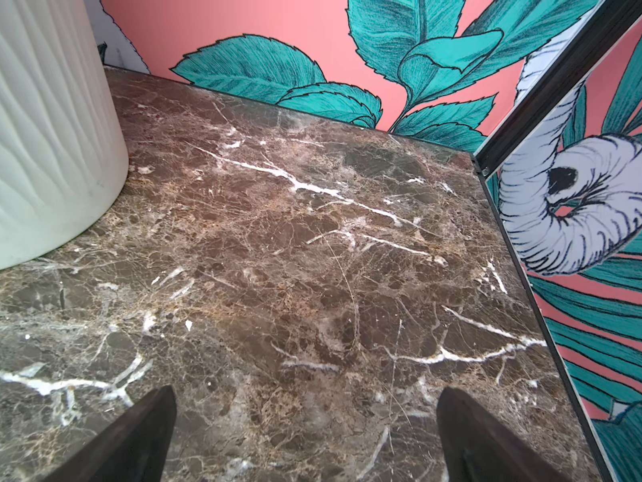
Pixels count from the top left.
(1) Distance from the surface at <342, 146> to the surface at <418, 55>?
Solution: 6.4 inches
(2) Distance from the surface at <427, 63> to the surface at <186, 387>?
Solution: 18.8 inches
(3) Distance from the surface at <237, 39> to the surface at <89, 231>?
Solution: 12.3 inches
